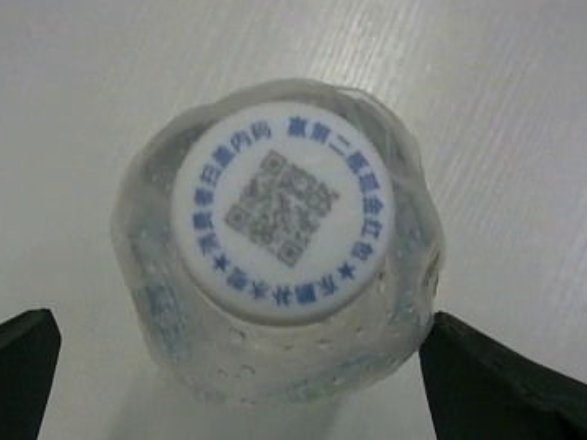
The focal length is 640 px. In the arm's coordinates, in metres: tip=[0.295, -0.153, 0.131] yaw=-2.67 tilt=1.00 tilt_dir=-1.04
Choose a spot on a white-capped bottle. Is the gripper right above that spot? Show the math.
White-capped bottle: pixel (308, 303)
Where the gripper would land: (274, 329)
Gap right in the picture ≈ 0.019 m
Gap up in the picture ≈ 0.003 m
Picture right, in the arm's axes = (cos(yaw), sin(yaw)) = (cos(-2.67), sin(-2.67)) = (-0.891, -0.454)
Picture up, in the arm's axes = (-sin(yaw), cos(yaw)) = (0.454, -0.891)
Move = gap right · picture right + gap up · picture up = 0.019 · (-0.891, -0.454) + 0.003 · (0.454, -0.891) = (-0.016, -0.011) m
Target = tip + move = (0.295, -0.153) + (-0.016, -0.011) = (0.279, -0.164) m
Length of the move = √((-0.016)² + (-0.011)²) = 0.019 m
Lined up (within 0.02 m)? 0.019 < 0.02, so yes
